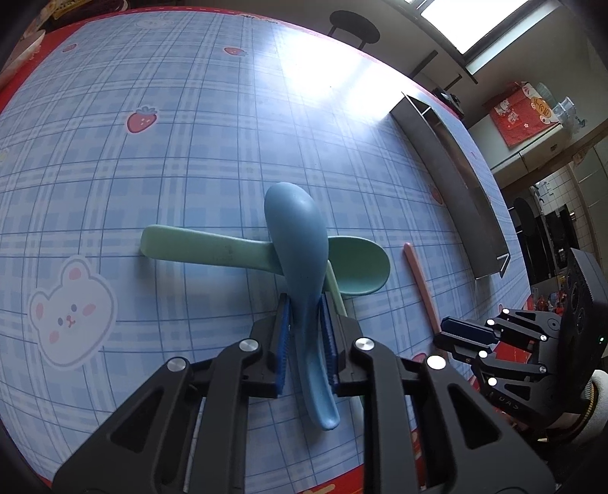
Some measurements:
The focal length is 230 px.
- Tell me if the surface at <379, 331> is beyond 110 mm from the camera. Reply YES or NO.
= YES.
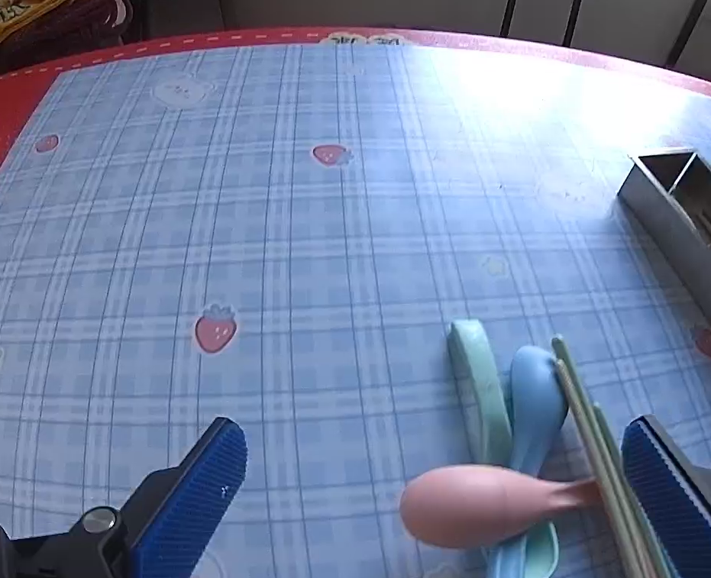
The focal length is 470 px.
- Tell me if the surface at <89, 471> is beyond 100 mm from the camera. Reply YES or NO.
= YES.
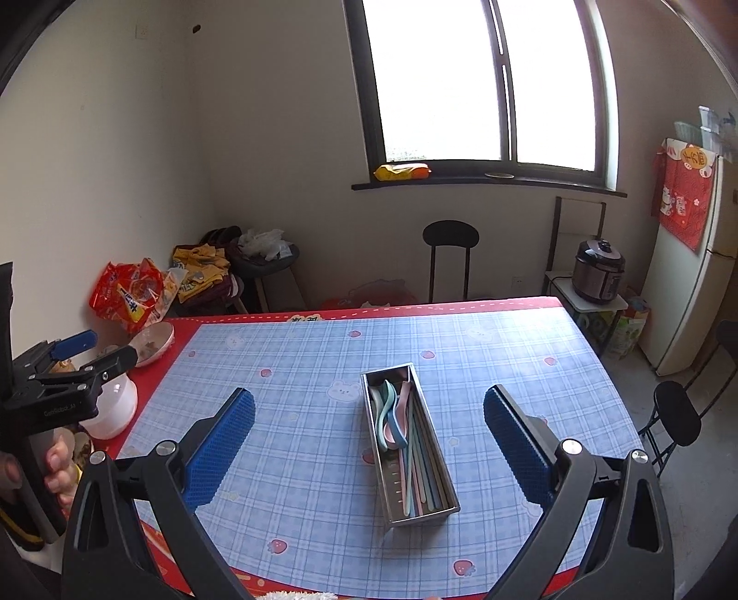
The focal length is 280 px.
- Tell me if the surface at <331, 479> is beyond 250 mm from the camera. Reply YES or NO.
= YES.
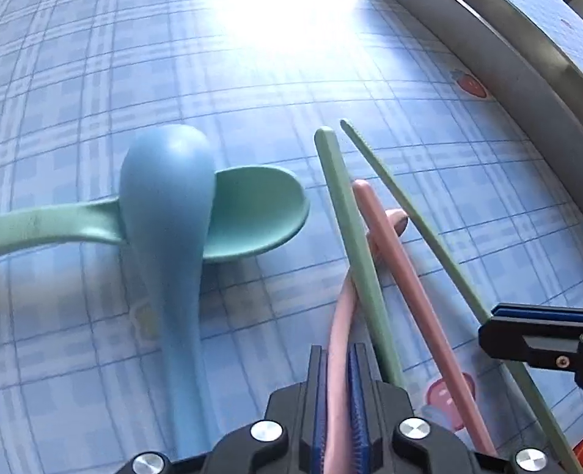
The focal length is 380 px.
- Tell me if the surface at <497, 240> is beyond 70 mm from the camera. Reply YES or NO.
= YES.
